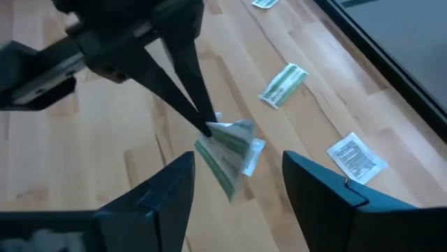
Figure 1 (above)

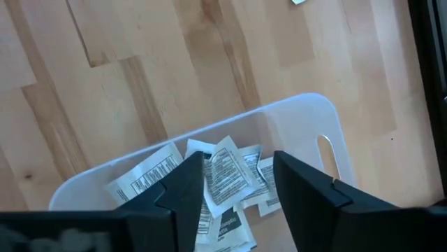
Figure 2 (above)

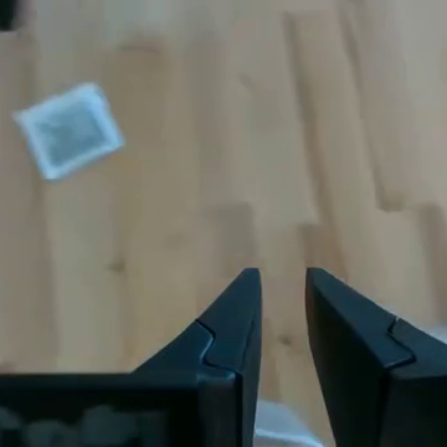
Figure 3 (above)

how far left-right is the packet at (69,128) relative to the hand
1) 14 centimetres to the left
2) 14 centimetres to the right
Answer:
1)
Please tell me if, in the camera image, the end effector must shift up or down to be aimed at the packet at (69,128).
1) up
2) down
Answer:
1)
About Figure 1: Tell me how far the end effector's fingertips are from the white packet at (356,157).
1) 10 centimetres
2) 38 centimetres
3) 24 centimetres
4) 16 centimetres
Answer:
3)
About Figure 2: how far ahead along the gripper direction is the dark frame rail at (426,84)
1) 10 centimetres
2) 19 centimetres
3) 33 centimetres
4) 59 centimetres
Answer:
2)
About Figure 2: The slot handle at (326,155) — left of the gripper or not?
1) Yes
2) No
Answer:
2)
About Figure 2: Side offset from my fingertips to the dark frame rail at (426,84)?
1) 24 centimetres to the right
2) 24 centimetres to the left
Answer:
1)
